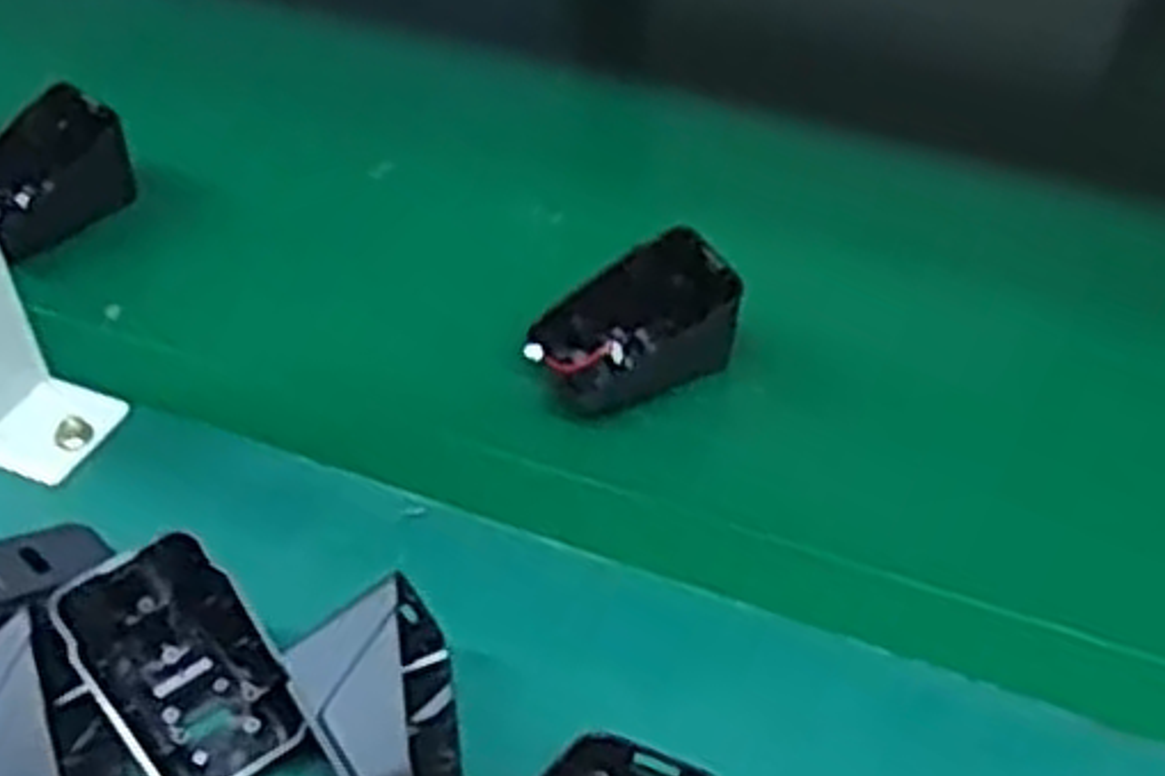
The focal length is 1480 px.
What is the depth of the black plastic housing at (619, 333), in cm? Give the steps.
Endpoints: (554, 398), (736, 271)
Real size: about 7.9 cm
Apparent size = sqrt((736 - 554)^2 + (398 - 271)^2) = 222 px
Distance = focal length * real size / apparent size = 1480 * 7.9 / 222 = 52.7 cm
